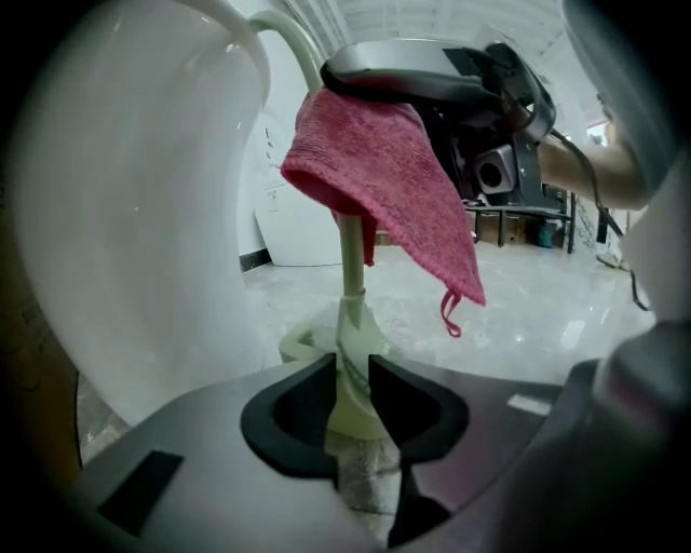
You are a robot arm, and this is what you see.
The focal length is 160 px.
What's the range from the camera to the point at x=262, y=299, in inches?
Around 18.3 in
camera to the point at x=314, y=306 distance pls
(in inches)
Around 16.3 in
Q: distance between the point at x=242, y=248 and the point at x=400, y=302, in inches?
Around 31.8 in
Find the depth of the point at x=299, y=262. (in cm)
Around 81.2 cm
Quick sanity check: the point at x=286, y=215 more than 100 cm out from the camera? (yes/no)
No
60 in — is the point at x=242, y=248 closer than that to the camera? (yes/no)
Yes
